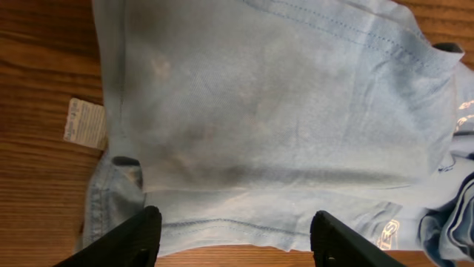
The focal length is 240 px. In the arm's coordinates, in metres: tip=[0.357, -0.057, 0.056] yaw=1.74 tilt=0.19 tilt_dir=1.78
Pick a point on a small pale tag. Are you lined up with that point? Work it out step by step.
Small pale tag: at (84, 129)
Going straight down, the gripper lands at: (217, 148)
Gap right in the picture ≈ -0.074 m
Gap up in the picture ≈ 0.015 m
Picture right, in the arm's axes = (cos(yaw), sin(yaw)) = (cos(1.74), sin(1.74)) = (-0.168, 0.986)
Picture up, in the arm's axes = (-sin(yaw), cos(yaw)) = (-0.986, -0.168)
Move = gap right * picture right + gap up * picture up = -0.074 * (-0.168, 0.986) + 0.015 * (-0.986, -0.168) = (-0.002, -0.075) m
Goal = tip + move = (0.357, -0.057) + (-0.002, -0.075) = (0.355, -0.132) m
Length of the move = sqrt((-0.002)^2 + (-0.075)^2) = 0.075 m
Lined up (within 0.02 m)? 0.075 >= 0.02, so no
